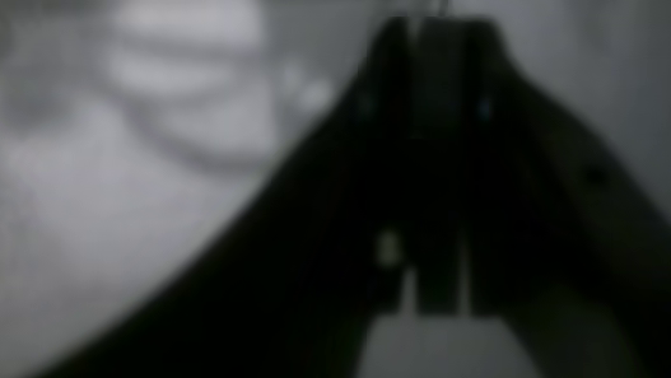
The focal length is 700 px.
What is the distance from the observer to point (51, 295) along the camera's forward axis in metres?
0.276

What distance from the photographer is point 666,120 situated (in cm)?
28.7

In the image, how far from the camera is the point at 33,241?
267 millimetres

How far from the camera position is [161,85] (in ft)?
0.836

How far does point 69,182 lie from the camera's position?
0.262 metres

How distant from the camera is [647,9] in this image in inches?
10.55

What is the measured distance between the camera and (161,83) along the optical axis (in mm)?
254

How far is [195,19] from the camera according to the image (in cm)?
24.8

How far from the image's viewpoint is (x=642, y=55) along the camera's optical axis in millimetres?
275

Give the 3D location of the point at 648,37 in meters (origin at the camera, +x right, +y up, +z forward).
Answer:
(0.132, 0.063, 0.272)
